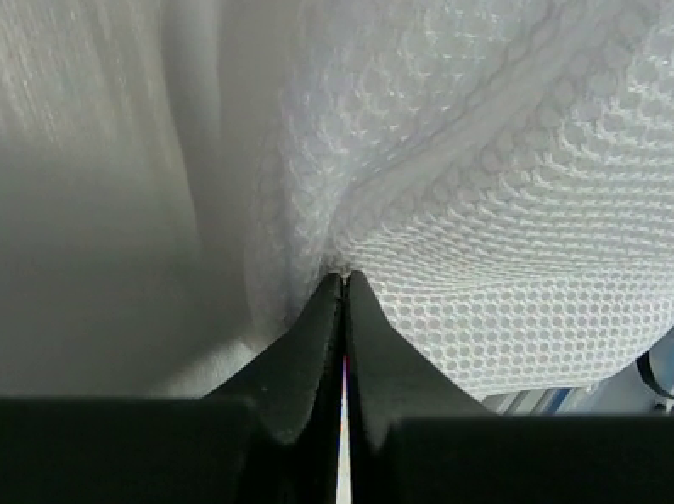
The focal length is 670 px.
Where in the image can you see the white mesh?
(591, 133)

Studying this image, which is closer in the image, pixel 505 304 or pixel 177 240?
pixel 177 240

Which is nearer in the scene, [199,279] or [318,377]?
[318,377]

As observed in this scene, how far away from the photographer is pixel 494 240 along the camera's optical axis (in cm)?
14.2

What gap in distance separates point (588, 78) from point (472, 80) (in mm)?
22

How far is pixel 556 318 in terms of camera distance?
0.546ft

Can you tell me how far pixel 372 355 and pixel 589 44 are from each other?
0.07 meters

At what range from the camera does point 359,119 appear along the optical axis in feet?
0.39

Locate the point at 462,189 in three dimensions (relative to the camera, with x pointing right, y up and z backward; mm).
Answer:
(25, 13, -132)

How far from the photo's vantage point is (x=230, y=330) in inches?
5.30

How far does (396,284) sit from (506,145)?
1.58 inches

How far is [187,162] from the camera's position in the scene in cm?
10.9

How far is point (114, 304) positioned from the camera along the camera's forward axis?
4.28 inches

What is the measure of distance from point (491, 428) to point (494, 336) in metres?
0.13

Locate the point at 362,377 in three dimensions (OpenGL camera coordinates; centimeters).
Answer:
(0.3, -1.7, -9.0)

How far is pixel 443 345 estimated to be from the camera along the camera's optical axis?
157 millimetres

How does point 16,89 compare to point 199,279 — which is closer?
point 16,89

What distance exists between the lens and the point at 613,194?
0.14m
